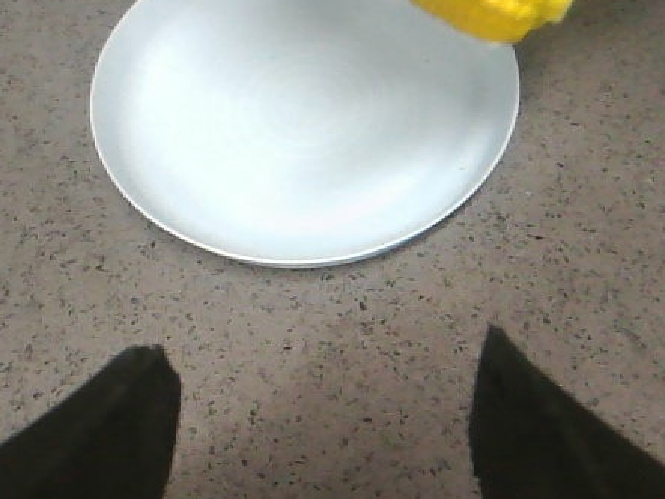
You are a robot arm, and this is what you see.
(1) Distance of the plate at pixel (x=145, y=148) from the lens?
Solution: 0.317 m.
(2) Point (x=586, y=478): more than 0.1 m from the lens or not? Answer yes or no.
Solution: No.
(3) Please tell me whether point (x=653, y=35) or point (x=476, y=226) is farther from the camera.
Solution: Point (x=653, y=35).
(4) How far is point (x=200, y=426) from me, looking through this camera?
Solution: 0.266 m.
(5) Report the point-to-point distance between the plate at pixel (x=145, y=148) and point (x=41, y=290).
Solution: 0.073 m.
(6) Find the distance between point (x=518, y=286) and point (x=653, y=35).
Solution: 0.150 m.
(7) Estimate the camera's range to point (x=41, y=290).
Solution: 0.295 m.
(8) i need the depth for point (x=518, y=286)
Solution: 0.287 m.
